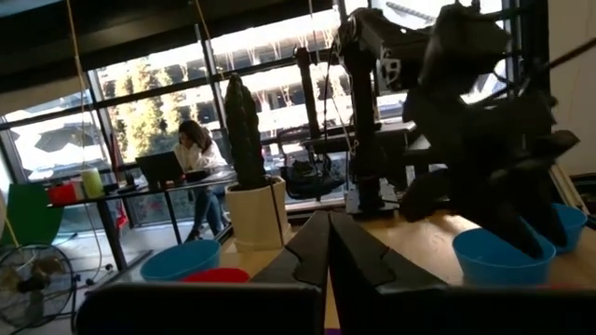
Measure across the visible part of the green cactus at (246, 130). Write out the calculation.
True size ≈ 6.0 cm
Opposite edges: (229, 133), (257, 129)
Size in the image = sqrt((257 - 229)^2 + (133 - 129)^2) = 28 px
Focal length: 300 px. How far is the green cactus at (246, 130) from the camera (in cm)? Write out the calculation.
Distance from the camera = focal length * true size / size in the image = 300 * 6.0 / 28 = 64.3 cm
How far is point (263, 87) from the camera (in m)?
3.269
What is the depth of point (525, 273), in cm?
37.1
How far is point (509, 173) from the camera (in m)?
0.267
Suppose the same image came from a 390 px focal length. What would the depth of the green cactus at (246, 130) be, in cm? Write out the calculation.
Distance from the camera = focal length * true size / size in the image = 390 * 6.0 / 28 = 83.6 cm
